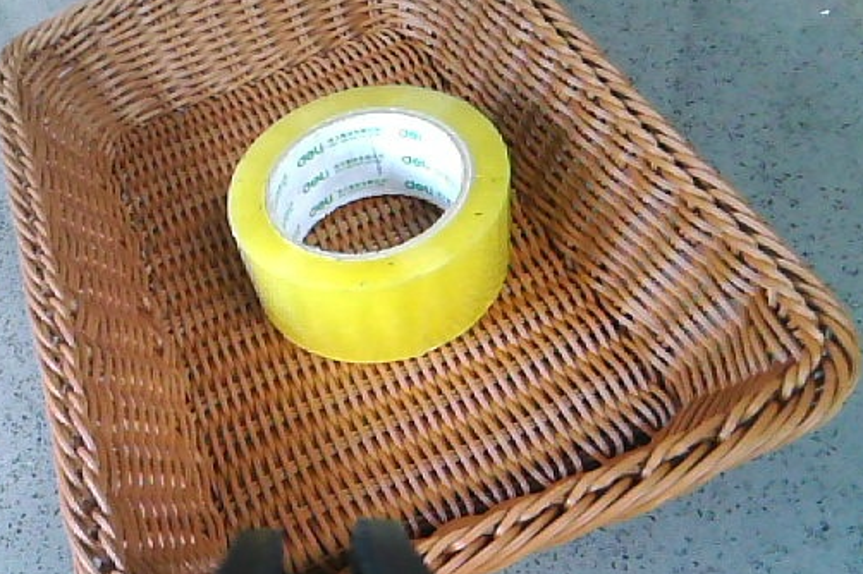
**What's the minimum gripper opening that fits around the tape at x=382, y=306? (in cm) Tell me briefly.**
The tape at x=382, y=306 measures 10.6 cm across.

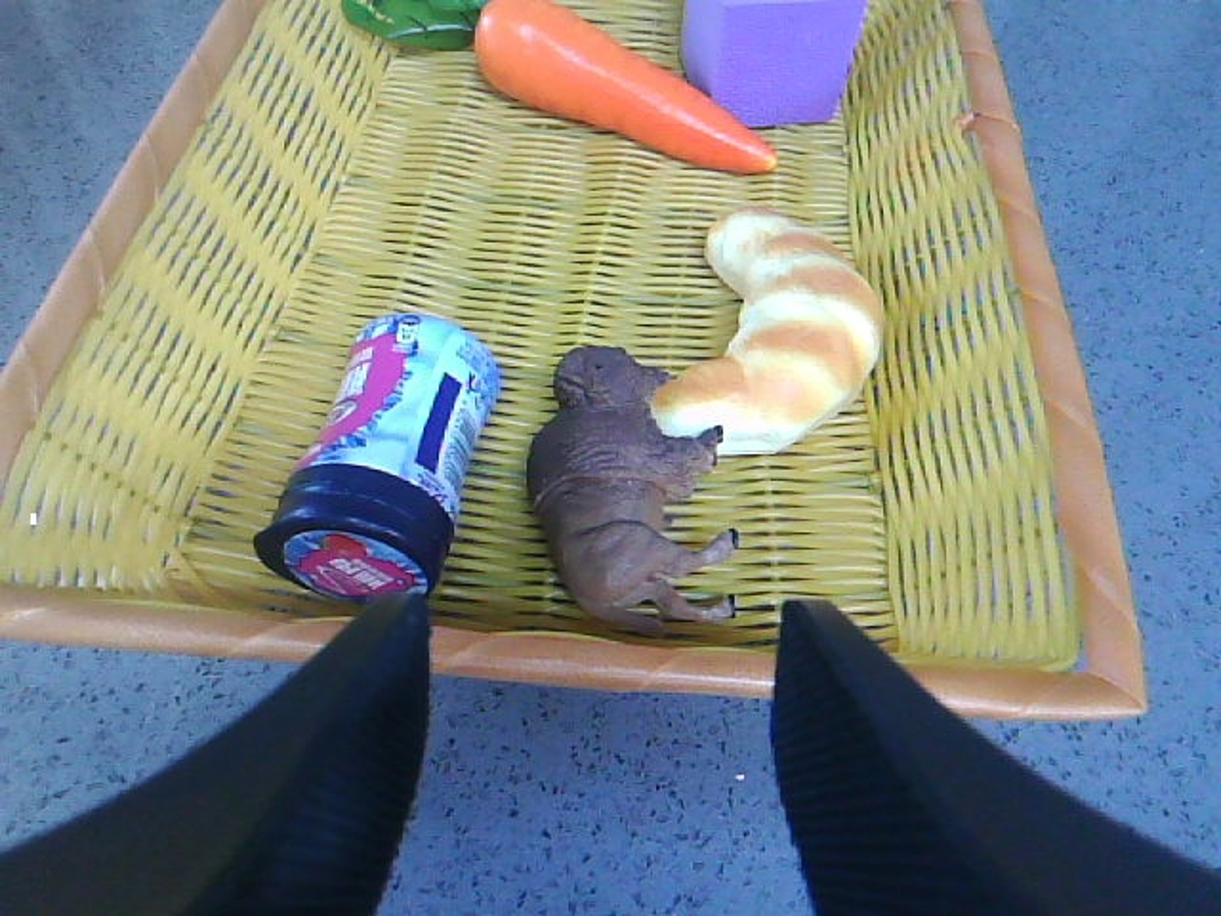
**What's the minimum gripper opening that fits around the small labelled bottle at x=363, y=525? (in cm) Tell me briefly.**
The small labelled bottle at x=363, y=525 measures 4.2 cm across.

